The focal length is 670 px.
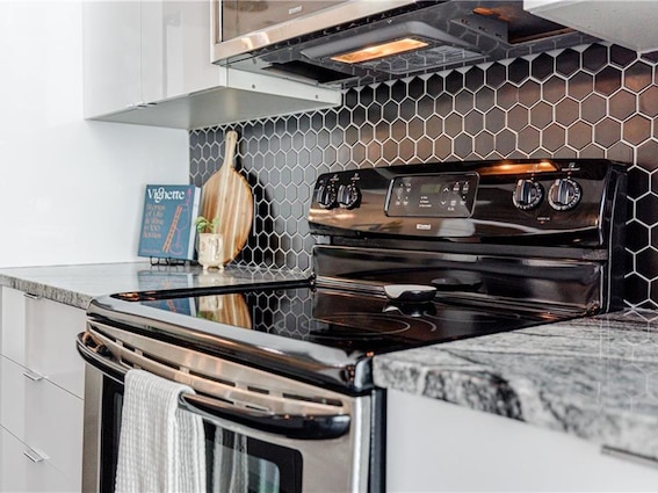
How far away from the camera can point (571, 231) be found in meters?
1.11

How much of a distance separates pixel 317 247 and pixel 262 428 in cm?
80

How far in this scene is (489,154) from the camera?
141 centimetres

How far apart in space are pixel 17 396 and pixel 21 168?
0.69 metres

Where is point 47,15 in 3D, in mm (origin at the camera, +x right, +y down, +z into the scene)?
(-887, -727, 2111)

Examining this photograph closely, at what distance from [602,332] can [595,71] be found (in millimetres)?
547

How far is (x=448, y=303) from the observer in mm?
1262

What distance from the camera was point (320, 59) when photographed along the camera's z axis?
1.46 meters

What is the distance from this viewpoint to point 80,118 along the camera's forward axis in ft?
7.18

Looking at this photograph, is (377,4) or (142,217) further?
(142,217)

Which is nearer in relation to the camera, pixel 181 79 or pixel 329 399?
pixel 329 399

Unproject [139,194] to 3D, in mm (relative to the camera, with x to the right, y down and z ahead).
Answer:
(-657, -181, 2326)

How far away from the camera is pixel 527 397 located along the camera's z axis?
2.04 feet

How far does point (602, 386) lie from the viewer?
0.63 metres

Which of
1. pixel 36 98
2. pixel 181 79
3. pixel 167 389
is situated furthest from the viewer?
pixel 36 98

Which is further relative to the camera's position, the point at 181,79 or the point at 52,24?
the point at 52,24

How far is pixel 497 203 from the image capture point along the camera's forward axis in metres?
1.22

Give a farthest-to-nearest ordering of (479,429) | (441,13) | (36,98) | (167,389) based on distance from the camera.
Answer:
(36,98) > (441,13) > (167,389) > (479,429)

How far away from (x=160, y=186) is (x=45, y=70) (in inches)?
19.7

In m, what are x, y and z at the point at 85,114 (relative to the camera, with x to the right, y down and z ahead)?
(-0.79, -0.43, 2.19)

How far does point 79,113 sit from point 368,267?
1251 mm

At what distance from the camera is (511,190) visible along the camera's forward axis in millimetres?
1204

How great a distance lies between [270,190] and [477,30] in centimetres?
94
